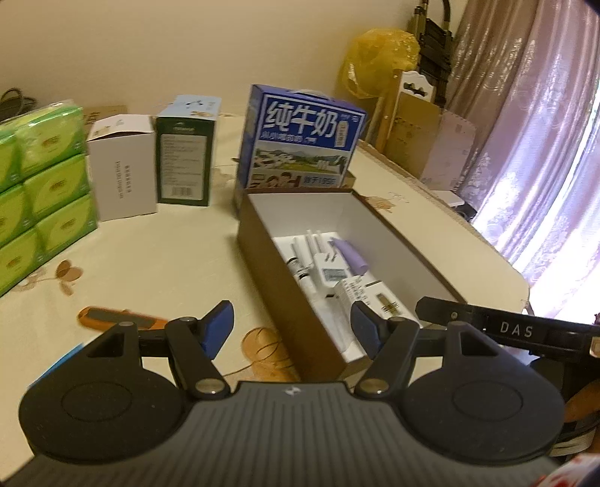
### From where this photo was taken, how far away is the surface at x=200, y=194?
23.2 inches.

### From where this photo was taken, how far away is the surface at x=377, y=245?
20.8 inches.

### From where this photo was taken, how far away is the surface at x=430, y=132?
41.4 inches.

### From where this photo was taken, how far away is the surface at x=281, y=317?
14.9 inches.

### From where this photo was taken, how far away is the surface at x=401, y=30?
48.9 inches.

### From where this photo was taken, how far away is the surface at x=199, y=250?
19.5 inches.

### Say whether the surface at x=110, y=198 is located less than 10 inches from the camera that shot this.
No.

